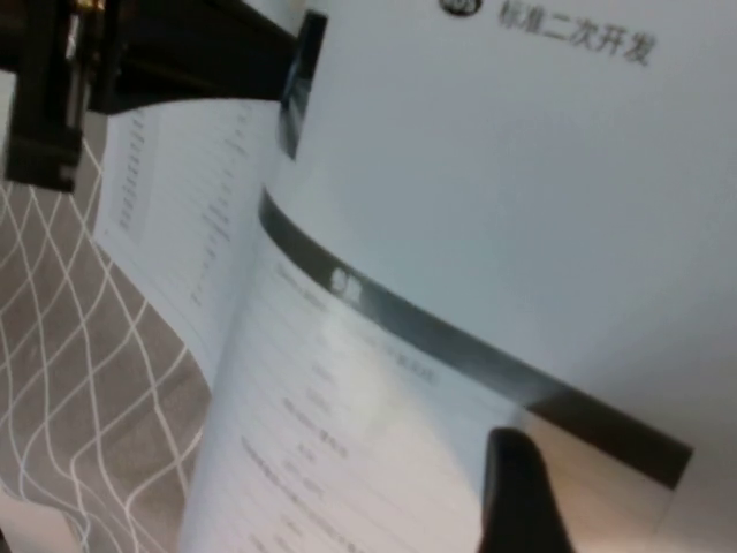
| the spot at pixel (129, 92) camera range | 0.248 m. |
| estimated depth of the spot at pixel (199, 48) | 0.244 m. |
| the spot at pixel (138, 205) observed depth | 0.371 m. |
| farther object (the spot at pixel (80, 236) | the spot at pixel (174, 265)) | The spot at pixel (80, 236). |
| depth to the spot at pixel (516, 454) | 0.103 m. |
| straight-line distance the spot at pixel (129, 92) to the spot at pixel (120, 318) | 0.181 m. |
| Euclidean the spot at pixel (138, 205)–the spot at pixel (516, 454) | 0.311 m. |
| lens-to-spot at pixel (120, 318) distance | 0.398 m. |
